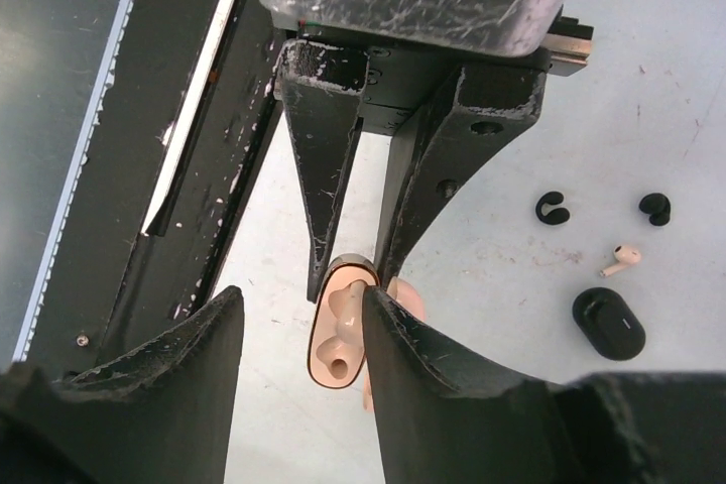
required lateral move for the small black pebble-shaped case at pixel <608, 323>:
Right.
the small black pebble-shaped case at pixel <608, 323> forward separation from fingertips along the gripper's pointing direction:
0.086 m.
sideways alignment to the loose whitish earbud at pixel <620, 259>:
0.260 m right.
